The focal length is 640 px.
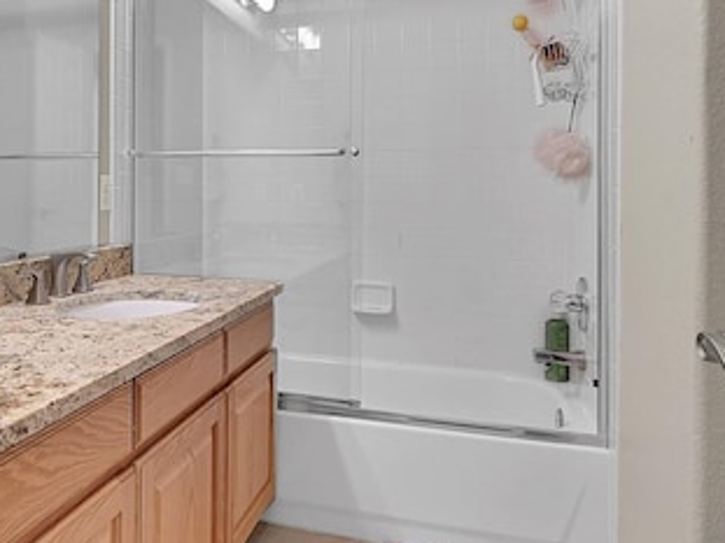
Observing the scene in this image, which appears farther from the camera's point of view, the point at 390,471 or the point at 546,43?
the point at 546,43

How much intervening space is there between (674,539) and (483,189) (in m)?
1.72

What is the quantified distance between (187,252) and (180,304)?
0.82 metres

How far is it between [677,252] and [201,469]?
1135mm

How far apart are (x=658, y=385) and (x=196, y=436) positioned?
104 cm

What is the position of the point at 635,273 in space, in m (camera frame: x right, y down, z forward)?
(0.66, -0.01, 1.80)

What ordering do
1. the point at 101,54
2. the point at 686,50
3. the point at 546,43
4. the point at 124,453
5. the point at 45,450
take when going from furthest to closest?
1. the point at 546,43
2. the point at 101,54
3. the point at 686,50
4. the point at 124,453
5. the point at 45,450

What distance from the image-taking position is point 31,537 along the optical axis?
2.87ft

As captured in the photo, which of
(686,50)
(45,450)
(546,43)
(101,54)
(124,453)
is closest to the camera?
(45,450)

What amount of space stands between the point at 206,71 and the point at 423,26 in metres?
1.01

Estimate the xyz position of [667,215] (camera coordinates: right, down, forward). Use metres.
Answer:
(0.63, -0.13, 1.52)

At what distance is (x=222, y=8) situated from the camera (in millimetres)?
2646

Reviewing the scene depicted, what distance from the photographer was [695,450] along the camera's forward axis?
139 centimetres

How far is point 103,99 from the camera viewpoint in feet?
6.78

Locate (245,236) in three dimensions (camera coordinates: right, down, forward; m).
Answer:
(-0.55, -0.16, 2.87)

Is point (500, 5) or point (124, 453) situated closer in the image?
point (124, 453)

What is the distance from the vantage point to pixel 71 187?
1.93 m

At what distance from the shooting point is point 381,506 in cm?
219

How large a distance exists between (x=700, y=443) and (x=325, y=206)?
5.70ft

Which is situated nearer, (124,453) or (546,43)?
(124,453)

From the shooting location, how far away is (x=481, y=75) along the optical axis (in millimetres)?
2912

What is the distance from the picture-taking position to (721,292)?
1323 mm

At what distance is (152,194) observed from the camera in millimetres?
2371
